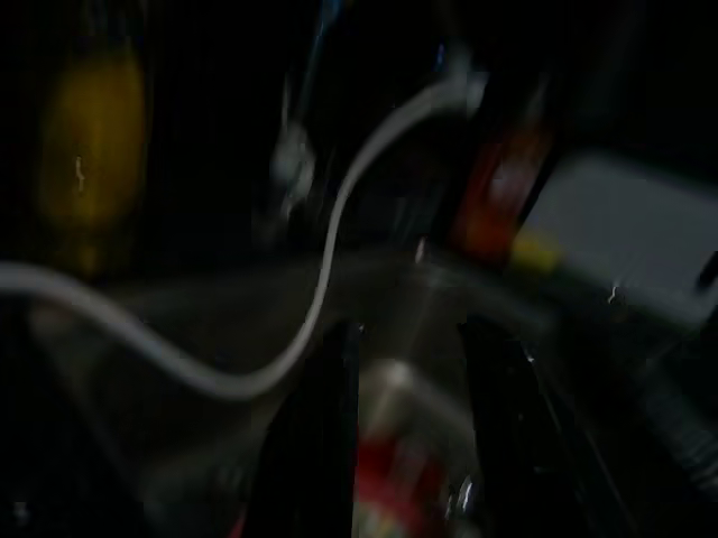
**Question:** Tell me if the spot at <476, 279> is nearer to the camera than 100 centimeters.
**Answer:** Yes.

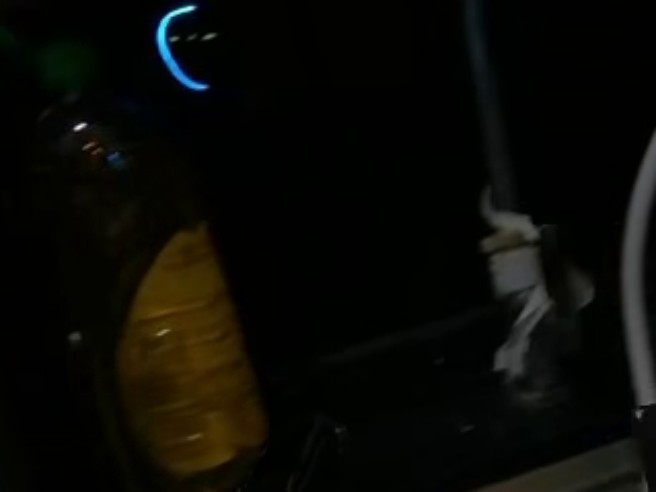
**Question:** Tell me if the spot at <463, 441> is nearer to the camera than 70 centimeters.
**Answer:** Yes.

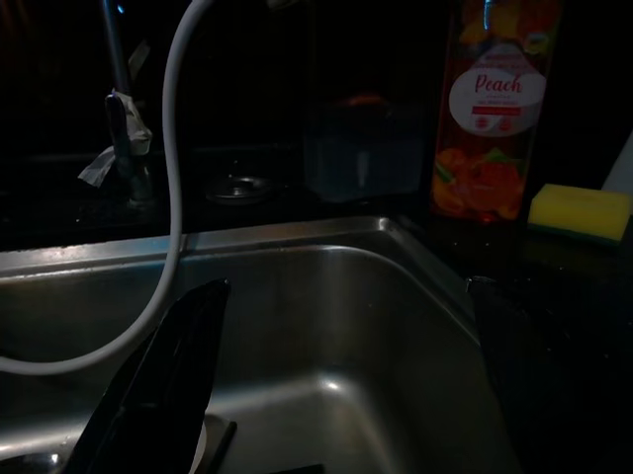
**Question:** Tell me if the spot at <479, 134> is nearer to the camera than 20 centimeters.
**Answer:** No.

